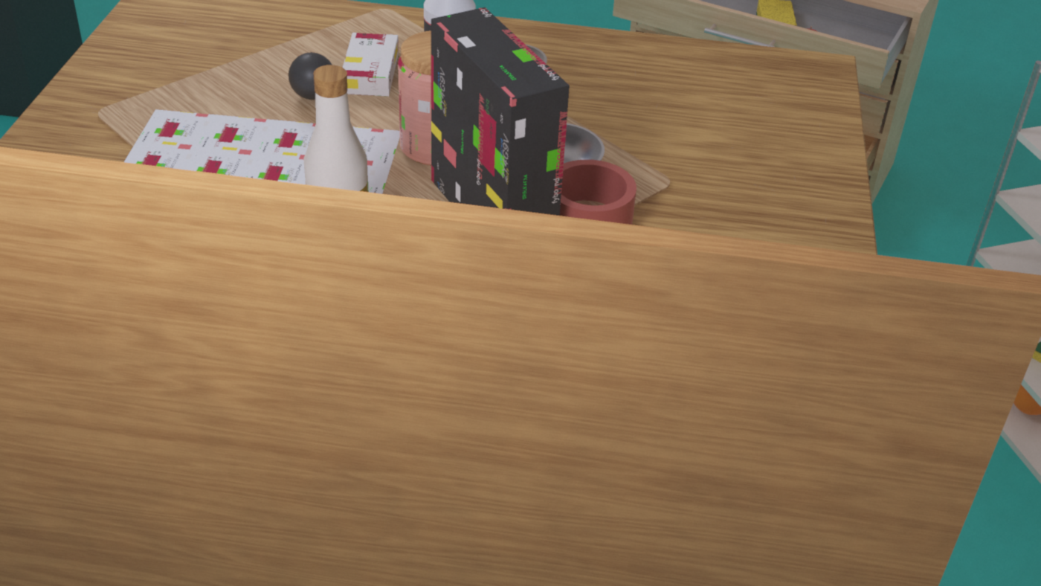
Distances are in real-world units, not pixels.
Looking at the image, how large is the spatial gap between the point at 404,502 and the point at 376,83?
2.234 ft

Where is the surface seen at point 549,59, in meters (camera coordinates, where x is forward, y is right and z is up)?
(1.650, 0.038, 0.304)

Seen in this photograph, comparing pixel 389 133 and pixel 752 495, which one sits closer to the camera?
pixel 752 495

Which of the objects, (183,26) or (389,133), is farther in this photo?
(183,26)

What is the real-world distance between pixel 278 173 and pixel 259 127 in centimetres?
10.0

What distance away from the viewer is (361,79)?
5.060 ft

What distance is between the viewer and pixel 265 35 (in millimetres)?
1668

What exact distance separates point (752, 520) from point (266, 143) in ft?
2.520

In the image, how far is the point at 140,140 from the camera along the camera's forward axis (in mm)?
1459

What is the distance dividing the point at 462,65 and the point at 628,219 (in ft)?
0.800

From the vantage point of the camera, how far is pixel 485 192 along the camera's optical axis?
1.294m

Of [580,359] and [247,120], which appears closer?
[580,359]

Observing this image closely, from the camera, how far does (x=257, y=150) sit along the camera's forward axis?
1.454m

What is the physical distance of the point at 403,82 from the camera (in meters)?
1.391

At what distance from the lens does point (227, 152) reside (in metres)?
1.449

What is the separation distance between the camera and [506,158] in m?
1.225

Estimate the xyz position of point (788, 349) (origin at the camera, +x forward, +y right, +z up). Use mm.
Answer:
(859, 182, -39)
